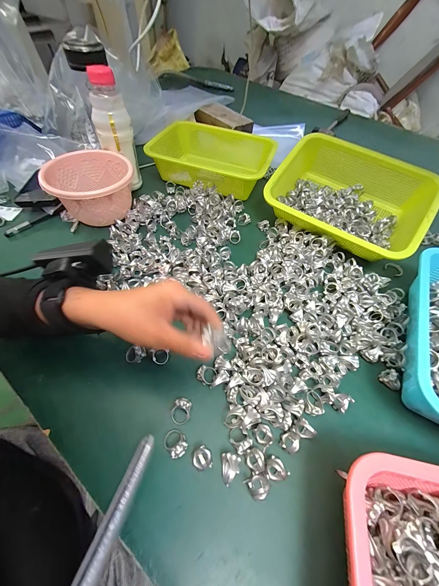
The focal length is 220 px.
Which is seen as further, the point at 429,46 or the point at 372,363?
the point at 429,46

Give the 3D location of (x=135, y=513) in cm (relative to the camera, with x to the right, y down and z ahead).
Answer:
(-8.0, 21.0, 21.4)

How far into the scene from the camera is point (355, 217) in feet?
1.449

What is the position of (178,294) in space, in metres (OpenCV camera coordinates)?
(-0.034, 0.001, 0.186)

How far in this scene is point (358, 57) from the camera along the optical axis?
4.073 feet

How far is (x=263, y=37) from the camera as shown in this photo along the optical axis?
144.3cm

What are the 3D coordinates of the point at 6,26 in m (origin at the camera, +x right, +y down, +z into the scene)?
(-0.431, -0.540, 0.456)

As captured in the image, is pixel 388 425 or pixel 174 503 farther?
pixel 388 425

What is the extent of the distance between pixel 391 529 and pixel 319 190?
49.1 cm

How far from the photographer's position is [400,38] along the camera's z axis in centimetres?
130.8

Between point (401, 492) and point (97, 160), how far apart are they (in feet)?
2.094

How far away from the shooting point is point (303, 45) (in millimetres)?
1431

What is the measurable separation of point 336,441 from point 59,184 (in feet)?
1.929

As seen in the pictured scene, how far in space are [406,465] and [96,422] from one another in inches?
11.74

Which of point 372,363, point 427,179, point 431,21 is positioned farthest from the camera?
point 431,21

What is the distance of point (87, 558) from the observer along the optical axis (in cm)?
18.0

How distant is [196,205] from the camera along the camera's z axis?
1.540ft

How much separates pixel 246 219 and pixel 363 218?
230 mm

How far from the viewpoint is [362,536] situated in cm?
16.5

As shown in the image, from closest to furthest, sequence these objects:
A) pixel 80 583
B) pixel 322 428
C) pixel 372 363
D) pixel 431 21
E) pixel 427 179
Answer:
pixel 80 583, pixel 322 428, pixel 372 363, pixel 427 179, pixel 431 21

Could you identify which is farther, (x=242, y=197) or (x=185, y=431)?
(x=242, y=197)

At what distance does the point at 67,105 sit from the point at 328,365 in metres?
0.727

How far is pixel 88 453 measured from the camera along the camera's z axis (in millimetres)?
232
